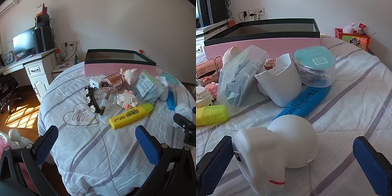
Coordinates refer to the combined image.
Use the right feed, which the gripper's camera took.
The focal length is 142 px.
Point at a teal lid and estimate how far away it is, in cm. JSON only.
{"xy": [314, 67], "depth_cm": 15.9}
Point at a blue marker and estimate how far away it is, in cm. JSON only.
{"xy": [305, 101], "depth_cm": 16.7}
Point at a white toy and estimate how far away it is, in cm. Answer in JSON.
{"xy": [277, 147], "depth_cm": 9.3}
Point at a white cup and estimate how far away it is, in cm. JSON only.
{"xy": [280, 85], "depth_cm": 16.0}
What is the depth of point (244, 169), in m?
0.090
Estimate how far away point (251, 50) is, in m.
0.197
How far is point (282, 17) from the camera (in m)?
1.279
